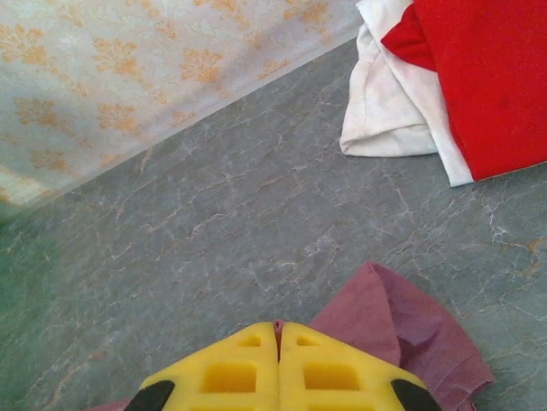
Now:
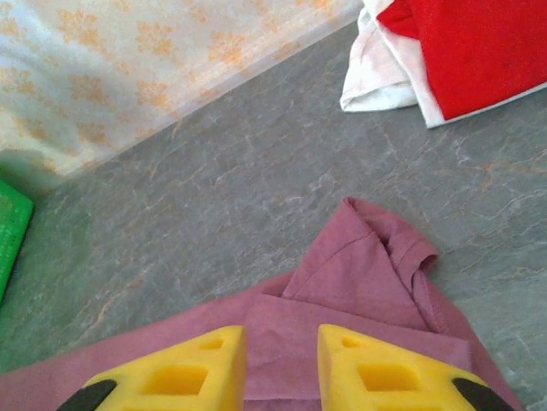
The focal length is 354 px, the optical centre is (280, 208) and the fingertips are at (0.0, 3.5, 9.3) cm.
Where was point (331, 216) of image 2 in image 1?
[335, 292]
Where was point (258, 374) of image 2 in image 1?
out of view
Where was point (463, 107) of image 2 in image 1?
[498, 164]
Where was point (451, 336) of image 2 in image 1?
out of view
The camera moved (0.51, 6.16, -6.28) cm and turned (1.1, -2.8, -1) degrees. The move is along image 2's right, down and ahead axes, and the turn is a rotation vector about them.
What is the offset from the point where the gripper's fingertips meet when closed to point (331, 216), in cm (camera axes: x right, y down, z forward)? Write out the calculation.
Same point in image 1: (335, 292)
Lens distortion: small
With the camera's turn undone = (335, 292) rotated by (-1.1, 2.8, 1) degrees = (352, 301)
Shift in y = 301 − 216 = 85 px
Pixels from centre = 301 − 208 = 93 px
Depth = (focal length × move down − pixels from centre × move ahead) / shift = (354 × 6.16 − 93 × (-6.28)) / 85 = (2180.64 − (-584.04)) / 85 = 2764.68 / 85 = 32.5 cm
Right of the camera = (x − centre x) × depth / focal length = (331 − 280) × 32.5 / 354 = 4.7 cm
Down from the camera = (y − centre y) × depth / focal length = (216 − 208) × 32.5 / 354 = 0.7 cm
From the fingertips = (right, down, depth) − fingertips = (4.7, 0.7, 32.5) − (0.0, 3.5, 9.3) = (4.7, -2.8, 23.2) cm
Would closing now pinch that exact spot? no
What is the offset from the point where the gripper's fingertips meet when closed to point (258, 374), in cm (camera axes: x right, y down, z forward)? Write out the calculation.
Same point in image 1: out of view, so can't triangulate
Depth ≈ 27.5 cm
Right of the camera = (x − centre x) × depth / focal length = (258 − 280) × 27.5 / 354 = -1.7 cm
Down from the camera = (y − centre y) × depth / focal length = (374 − 208) × 27.5 / 354 = 12.9 cm
From the fingertips = (right, down, depth) − fingertips = (-1.7, 12.9, 27.5) − (0.0, 3.5, 9.3) = (-1.7, 9.4, 18.2) cm
Would closing now pinch that exact spot? no
